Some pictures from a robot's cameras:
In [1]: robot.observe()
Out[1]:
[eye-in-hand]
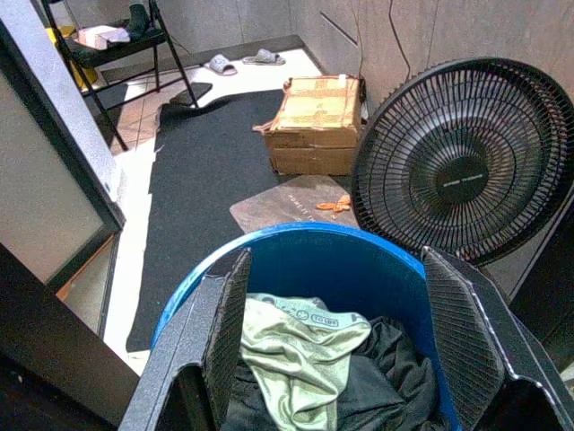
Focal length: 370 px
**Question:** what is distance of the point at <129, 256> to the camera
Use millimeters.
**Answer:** 1103

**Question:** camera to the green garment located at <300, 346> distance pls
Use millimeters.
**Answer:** 393

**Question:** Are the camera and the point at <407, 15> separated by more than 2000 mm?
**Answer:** No

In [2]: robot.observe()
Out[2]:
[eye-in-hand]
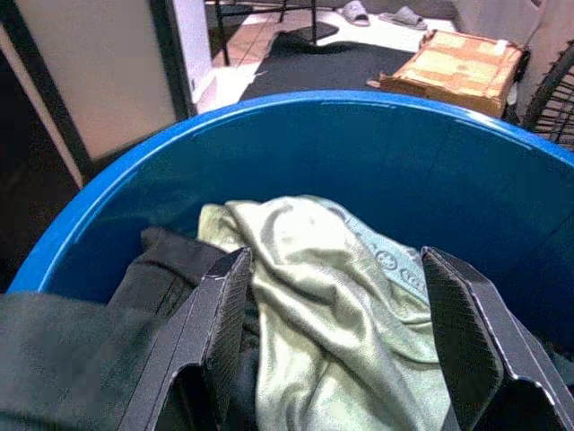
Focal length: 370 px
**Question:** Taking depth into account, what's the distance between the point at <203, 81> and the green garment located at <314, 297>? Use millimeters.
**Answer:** 1035

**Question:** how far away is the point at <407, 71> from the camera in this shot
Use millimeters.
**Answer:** 966

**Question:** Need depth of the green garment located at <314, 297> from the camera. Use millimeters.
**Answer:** 186

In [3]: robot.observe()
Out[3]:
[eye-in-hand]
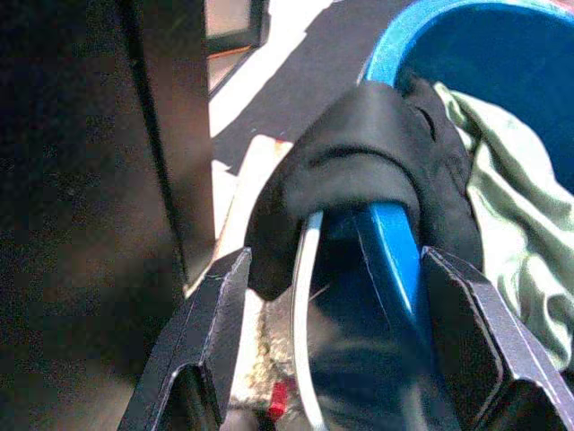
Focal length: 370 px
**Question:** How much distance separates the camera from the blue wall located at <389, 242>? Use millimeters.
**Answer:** 112

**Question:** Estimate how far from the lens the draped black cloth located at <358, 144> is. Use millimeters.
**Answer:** 126

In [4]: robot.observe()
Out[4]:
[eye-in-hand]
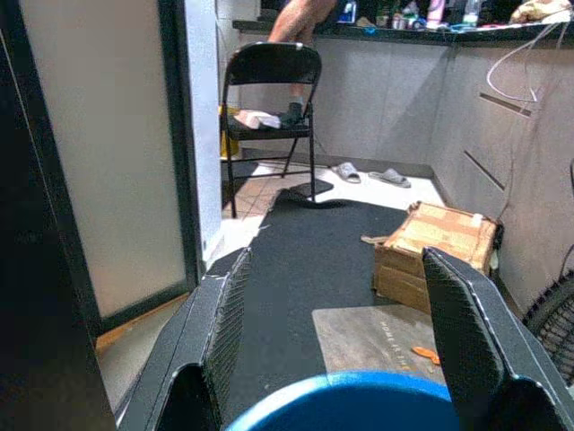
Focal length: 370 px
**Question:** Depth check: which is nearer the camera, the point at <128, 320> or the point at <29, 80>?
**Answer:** point at <29, 80>

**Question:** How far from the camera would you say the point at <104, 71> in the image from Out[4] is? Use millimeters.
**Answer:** 759

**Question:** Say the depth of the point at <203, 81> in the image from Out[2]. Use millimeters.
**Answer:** 1081

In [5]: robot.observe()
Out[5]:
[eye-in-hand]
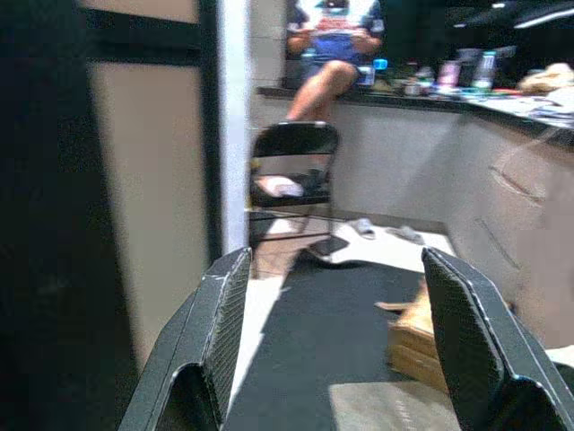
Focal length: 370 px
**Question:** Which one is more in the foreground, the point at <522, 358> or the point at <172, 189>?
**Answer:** point at <522, 358>

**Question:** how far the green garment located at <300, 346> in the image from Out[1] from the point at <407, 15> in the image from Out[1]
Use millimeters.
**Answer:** 908

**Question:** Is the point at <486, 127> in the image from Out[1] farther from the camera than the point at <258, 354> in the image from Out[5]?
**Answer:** No

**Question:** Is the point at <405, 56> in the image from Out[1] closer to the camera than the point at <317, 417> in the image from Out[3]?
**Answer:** No

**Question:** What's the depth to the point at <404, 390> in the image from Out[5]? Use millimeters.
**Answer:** 1109

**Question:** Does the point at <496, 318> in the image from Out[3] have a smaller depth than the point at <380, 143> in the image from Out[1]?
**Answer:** Yes

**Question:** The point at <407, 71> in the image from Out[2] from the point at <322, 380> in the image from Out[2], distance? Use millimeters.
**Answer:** 967

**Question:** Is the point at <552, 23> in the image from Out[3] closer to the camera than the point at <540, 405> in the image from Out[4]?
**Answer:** No

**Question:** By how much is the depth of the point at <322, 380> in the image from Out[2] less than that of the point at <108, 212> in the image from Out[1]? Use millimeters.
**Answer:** 963

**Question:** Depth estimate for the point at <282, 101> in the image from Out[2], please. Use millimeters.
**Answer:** 240

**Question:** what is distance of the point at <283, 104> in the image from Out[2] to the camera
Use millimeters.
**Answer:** 240

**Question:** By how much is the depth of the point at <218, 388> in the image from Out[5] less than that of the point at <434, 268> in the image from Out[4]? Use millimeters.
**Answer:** 24

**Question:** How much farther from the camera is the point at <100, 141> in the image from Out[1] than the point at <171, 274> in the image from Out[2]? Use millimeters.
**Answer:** 970

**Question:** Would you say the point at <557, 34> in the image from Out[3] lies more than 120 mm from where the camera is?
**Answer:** Yes

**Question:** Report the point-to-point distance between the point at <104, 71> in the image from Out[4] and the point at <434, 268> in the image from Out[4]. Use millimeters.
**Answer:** 848

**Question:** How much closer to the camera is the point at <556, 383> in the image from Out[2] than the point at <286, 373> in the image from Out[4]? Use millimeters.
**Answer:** 819

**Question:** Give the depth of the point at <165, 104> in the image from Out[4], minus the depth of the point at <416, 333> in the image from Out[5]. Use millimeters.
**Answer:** -193

